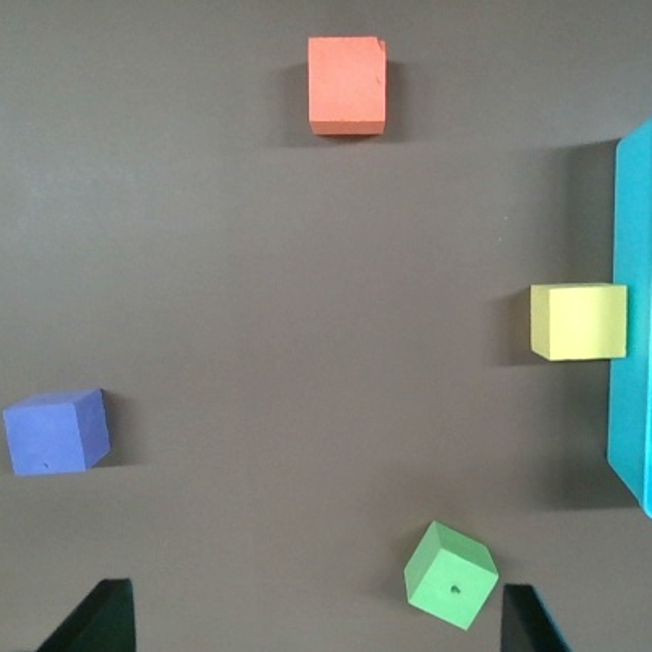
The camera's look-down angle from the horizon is 83°.
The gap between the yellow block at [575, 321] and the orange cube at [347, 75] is 18 cm.
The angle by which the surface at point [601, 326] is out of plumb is 88°.
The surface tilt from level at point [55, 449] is 6°.
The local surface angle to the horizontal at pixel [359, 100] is 8°.
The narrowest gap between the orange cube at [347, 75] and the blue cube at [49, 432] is 30 cm.
